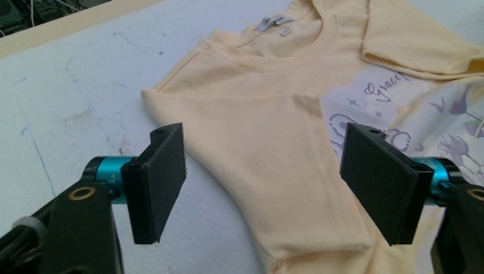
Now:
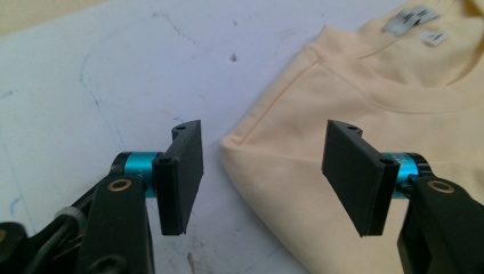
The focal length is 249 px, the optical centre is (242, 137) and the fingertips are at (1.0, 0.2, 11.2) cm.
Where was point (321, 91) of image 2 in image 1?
[206, 63]
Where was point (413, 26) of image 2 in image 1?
[273, 26]
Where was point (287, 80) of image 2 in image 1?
[186, 59]
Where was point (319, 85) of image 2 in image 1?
[205, 59]
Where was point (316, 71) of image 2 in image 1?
[205, 53]
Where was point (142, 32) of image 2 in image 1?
[106, 43]
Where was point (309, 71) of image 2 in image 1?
[201, 53]
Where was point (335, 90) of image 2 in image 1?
[215, 62]
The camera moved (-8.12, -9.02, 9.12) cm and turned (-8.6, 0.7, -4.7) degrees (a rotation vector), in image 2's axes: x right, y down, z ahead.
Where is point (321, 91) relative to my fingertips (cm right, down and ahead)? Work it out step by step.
Same point in image 1: (206, 63)
Lens distortion: small
Without the rotation = (206, 63) rotated by (8.6, -0.7, 4.7) degrees = (209, 17)
Shift in x = 209 − 321 = -112 px
Pixels from centre = 209 − 242 = -33 px
Depth = (focal length × move right − pixels from centre × move ahead) / shift = (249 × (-8.12) − (-33) × 9.12) / (-112) = (-2021.88 − (-300.96)) / (-112) = -1720.92 / (-112) = 15.4 cm
Right of the camera = (x − centre x) × depth / focal length = (321 − 242) × 15.4 / 249 = 4.9 cm
Down from the camera = (y − centre y) × depth / focal length = (91 − 137) × 15.4 / 249 = -2.8 cm
Offset = (right, down, depth) − fingertips = (4.9, -2.8, 15.4) − (1.0, 0.2, 11.2) = (3.9, -3.0, 4.2) cm
If I closed now, would that point be between the fingertips? no
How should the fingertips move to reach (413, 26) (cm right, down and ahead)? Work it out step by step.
Same point in image 1: (273, 26)
Lens distortion: small
Without the rotation = (273, 26) rotated by (8.6, -0.7, 4.7) degrees = (284, -19)
Shift in x = 284 − 413 = -129 px
Pixels from centre = 284 − 242 = 42 px
Depth = (focal length × move right − pixels from centre × move ahead) / shift = (249 × (-8.12) − 42 × 9.12) / (-129) = (-2021.88 − 383.04) / (-129) = -2404.92 / (-129) = 18.6 cm
Right of the camera ≈ 13.0 cm
Down from the camera ≈ -8.3 cm
Offset = (right, down, depth) − fingertips = (13.0, -8.3, 18.6) − (1.0, 0.2, 11.2) = (12.0, -8.5, 7.4) cm
If I closed now, would that point be between the fingertips? no
